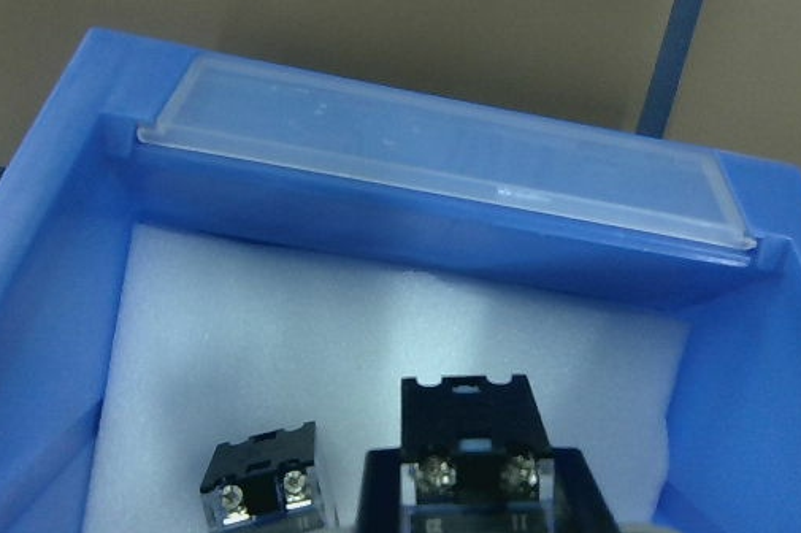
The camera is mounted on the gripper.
Before grasping the bin at [167, 134], what lateral and vertical alignment move is needed?
A) 2.9 in right; 3.1 in up
B) 2.9 in left; 3.1 in up
C) 2.9 in left; 3.1 in down
D) 2.9 in right; 3.1 in down
B
remaining end effector advance to the bin at [167, 134]?
A) 0.5 in
B) 3.5 in
C) 0.9 in
D) 1.8 in
C
